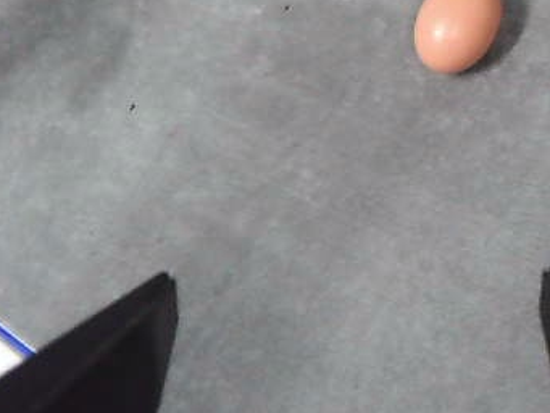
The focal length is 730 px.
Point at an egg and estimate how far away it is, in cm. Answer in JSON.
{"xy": [462, 12], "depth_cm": 37.4}
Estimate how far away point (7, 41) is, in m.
0.563
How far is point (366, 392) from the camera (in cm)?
34.3
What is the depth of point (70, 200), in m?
0.465
